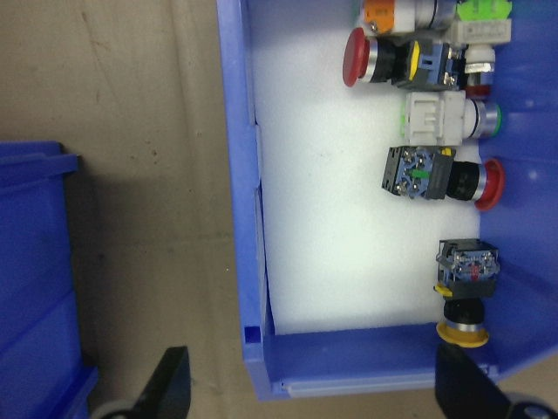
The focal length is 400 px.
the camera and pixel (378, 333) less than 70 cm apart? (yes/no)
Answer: Yes
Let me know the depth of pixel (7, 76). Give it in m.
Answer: Approx. 0.290 m
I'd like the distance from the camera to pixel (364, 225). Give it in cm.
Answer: Approx. 32.6 cm
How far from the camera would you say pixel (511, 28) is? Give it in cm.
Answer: Approx. 25.1 cm
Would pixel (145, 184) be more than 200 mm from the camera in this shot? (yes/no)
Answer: Yes
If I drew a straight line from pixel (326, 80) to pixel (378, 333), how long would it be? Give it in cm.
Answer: Approx. 20.3 cm
